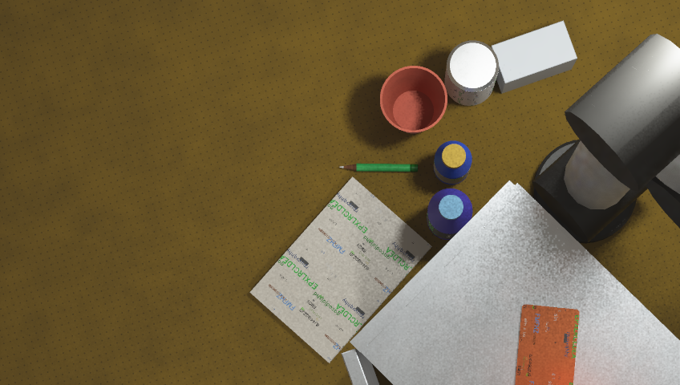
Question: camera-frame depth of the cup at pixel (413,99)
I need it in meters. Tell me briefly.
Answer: 2.30 m.

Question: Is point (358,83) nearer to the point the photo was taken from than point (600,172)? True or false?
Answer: False.

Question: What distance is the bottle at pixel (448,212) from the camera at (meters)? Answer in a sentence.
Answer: I'd say 2.12 m.

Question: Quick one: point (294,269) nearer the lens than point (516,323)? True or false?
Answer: False.

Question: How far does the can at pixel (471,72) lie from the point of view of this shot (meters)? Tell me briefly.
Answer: About 2.18 m from the camera.

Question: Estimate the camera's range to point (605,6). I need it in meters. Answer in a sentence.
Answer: That's 2.30 m.

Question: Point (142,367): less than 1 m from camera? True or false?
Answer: False.

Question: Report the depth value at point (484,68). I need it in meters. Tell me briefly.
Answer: Around 2.18 m.

